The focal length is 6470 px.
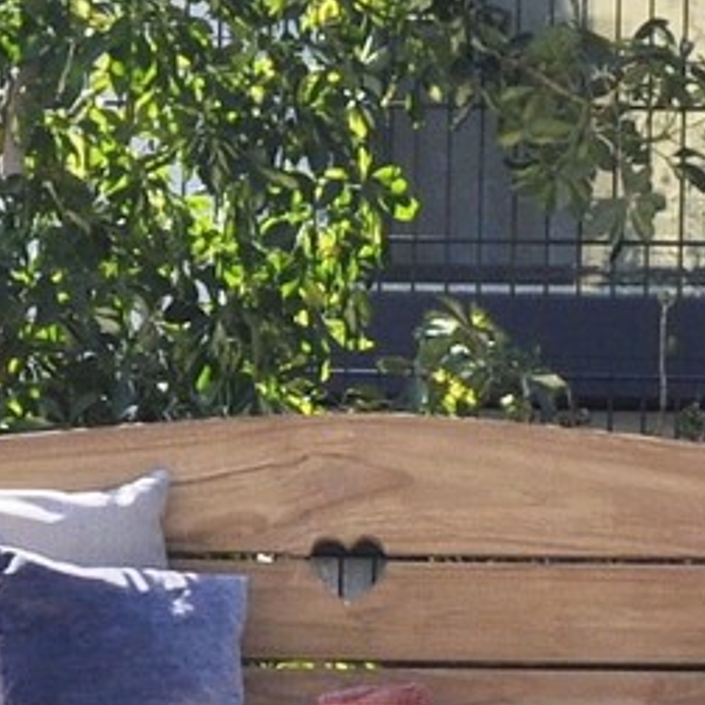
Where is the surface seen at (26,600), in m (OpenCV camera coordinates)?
(-0.50, 0.38, 9.89)

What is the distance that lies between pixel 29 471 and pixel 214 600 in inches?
16.2

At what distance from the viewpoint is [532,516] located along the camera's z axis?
1054 cm

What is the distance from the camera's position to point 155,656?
10.0m

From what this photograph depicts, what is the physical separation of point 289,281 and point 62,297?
0.74 metres

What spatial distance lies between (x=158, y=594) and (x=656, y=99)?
2.08 metres

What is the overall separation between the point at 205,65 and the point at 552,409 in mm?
968

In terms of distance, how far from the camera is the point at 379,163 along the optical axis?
12.0 meters

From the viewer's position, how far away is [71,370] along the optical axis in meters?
11.4

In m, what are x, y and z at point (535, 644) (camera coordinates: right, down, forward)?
(0.30, 0.48, 10.55)

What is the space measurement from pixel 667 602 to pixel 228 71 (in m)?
1.42

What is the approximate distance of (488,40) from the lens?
11.6 metres

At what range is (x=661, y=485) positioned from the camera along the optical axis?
10513 mm

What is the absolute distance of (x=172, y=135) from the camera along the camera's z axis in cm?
1133

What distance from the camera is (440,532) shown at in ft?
34.6

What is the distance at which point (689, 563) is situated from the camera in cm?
1059

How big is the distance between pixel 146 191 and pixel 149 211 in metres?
0.04

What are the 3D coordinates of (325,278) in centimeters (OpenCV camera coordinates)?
(-5, -14, 1179)
